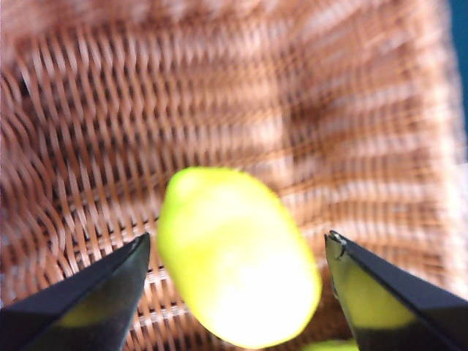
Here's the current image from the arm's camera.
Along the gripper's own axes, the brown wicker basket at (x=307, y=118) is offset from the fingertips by 1 inch right, 1 inch up and 3 inches forward.
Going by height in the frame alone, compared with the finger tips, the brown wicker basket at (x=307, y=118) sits higher.
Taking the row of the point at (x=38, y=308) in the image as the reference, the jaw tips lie above it.
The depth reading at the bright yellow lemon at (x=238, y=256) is 5 inches.
